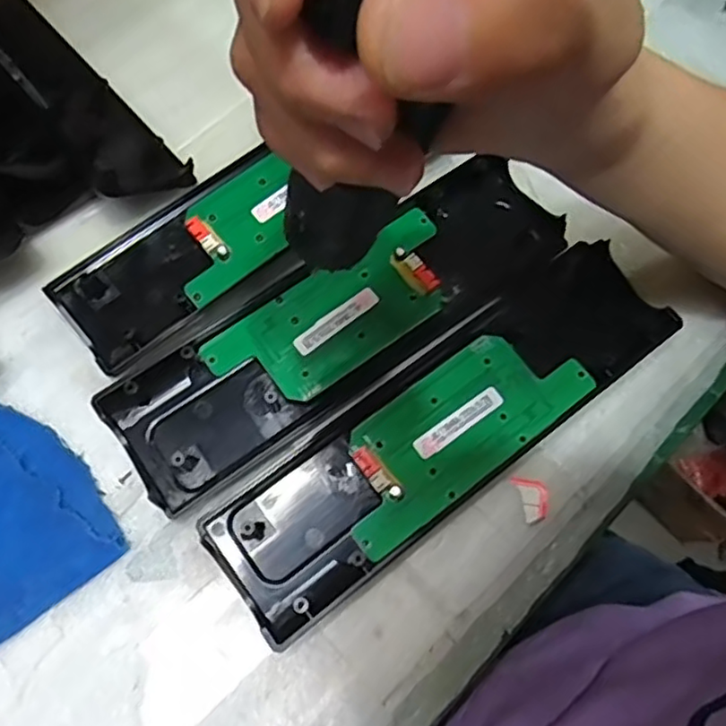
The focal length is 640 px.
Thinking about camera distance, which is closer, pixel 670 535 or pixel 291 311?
pixel 291 311

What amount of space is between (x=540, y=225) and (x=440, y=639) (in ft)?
0.71

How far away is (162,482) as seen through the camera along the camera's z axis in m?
0.30

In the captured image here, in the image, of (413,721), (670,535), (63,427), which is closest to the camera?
(413,721)

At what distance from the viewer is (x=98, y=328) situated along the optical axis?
0.33 m

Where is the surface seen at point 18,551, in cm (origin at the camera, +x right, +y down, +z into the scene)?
(-15.4, 8.4, 28.7)

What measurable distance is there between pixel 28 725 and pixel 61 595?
5.3 cm

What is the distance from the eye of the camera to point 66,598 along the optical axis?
28.9 centimetres

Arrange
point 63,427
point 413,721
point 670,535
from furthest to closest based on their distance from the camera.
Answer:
point 670,535 > point 63,427 > point 413,721

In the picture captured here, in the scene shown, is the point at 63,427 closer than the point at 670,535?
Yes

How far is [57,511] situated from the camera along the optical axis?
0.964 feet

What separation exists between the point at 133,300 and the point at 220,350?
0.192ft

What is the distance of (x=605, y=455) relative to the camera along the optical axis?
319mm

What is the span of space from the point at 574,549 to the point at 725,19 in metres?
0.35

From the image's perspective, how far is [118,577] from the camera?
29.4 cm

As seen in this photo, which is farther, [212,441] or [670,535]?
[670,535]

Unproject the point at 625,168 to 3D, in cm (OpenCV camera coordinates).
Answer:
(8.4, -6.2, 20.6)

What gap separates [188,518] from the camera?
30.4cm

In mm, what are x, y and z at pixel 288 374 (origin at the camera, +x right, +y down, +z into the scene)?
(-37, 6, 318)

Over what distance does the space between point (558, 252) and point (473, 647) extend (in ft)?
0.67

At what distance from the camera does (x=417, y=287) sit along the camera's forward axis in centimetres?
33.0

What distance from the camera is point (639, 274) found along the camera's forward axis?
350 mm

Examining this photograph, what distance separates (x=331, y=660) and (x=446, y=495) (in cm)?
8.9
